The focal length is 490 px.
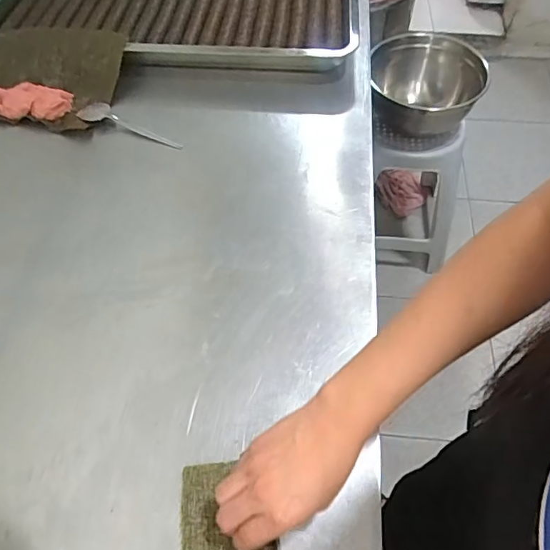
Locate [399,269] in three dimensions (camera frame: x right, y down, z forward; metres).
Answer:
(0.374, -0.017, 1.473)

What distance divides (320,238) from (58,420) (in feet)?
1.091

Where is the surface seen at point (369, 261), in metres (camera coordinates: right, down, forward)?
(0.107, -0.016, 0.555)

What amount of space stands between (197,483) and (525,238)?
32.8 cm

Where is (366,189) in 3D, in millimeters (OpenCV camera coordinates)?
(115, -108, 613)

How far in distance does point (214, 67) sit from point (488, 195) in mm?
1251

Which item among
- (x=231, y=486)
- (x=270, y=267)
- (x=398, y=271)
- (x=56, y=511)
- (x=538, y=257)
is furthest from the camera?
(x=398, y=271)

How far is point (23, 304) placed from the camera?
0.542m

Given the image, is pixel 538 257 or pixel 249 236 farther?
pixel 249 236

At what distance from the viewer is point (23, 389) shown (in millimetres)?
489

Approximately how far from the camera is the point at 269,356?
1.646 ft

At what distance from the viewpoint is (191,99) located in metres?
0.717

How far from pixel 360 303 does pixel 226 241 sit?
17.5cm

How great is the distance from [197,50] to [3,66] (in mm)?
286

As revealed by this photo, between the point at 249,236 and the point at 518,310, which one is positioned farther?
the point at 249,236

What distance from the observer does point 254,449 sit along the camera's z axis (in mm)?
386

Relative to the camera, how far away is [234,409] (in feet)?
1.553

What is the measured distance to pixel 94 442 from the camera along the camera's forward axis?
46.0cm

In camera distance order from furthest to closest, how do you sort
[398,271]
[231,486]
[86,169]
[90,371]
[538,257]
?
[398,271], [86,169], [90,371], [231,486], [538,257]

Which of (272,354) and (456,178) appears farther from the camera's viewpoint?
(456,178)

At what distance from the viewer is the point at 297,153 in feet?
2.120

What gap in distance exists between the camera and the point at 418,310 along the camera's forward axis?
0.364 metres

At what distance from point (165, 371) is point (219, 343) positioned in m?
0.060
